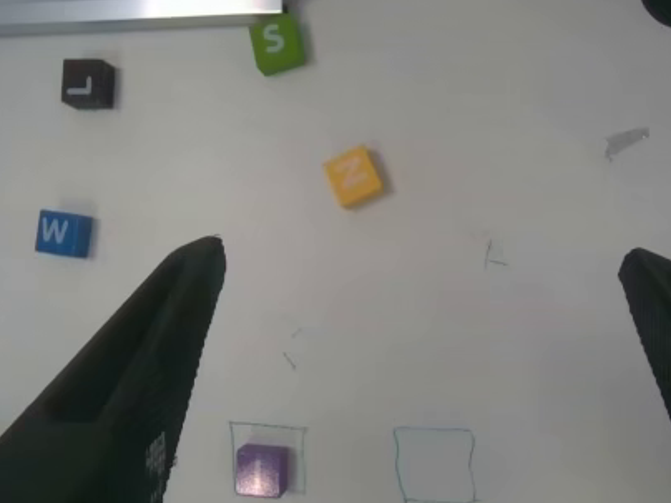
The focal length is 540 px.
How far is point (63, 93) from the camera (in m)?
0.362
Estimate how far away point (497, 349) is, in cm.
33.8
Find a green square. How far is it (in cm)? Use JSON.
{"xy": [274, 35], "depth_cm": 34.1}
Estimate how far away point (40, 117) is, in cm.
38.2
